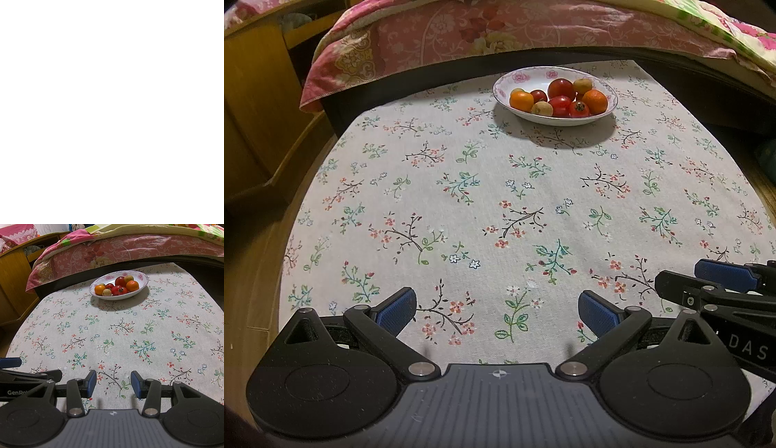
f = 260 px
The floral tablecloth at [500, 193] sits 10.4 in from the camera.
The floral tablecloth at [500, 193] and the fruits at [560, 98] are 6.7 in apart.
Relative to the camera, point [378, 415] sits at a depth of 1.6 in.
